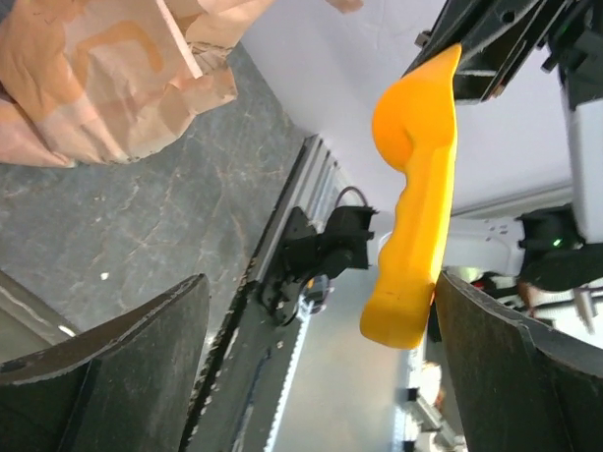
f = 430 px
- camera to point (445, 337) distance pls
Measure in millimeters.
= 131
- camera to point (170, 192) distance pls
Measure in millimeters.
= 506
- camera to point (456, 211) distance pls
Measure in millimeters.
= 915
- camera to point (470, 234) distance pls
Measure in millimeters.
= 520
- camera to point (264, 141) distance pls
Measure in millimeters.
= 695
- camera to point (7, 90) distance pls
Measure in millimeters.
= 331
